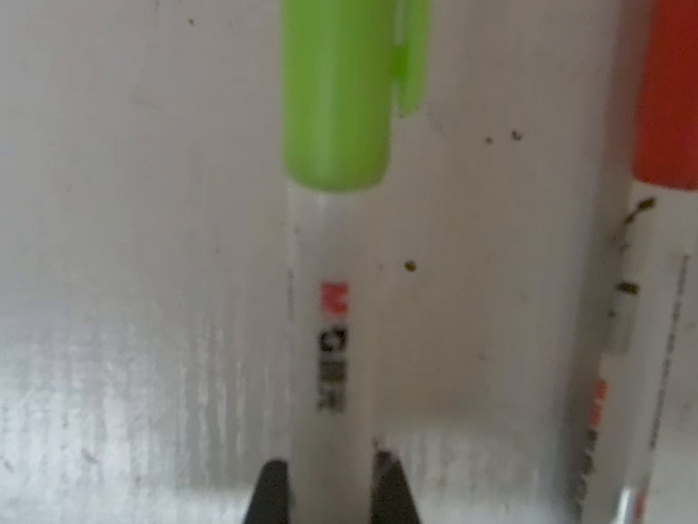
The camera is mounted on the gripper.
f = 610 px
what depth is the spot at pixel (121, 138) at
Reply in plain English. Relative to the camera, the spot at pixel (121, 138) sits at a depth of 9.6 cm.
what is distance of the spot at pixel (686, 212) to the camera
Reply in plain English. The camera is separated from the spot at pixel (686, 212) by 9.5 cm.
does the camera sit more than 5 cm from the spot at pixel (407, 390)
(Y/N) Y
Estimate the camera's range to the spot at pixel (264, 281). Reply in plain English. The camera sees the spot at pixel (264, 281) at a depth of 10.5 cm.
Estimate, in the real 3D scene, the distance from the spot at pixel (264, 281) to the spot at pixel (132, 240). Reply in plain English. The vector from the spot at pixel (264, 281) to the spot at pixel (132, 240) has a length of 2.3 cm.
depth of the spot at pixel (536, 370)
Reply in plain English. From the look of it, the spot at pixel (536, 370) is 11.4 cm from the camera.
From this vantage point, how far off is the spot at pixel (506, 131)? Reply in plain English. The depth of the spot at pixel (506, 131) is 10.1 cm.
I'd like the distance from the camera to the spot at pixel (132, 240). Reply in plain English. The camera depth at the spot at pixel (132, 240) is 10.1 cm.
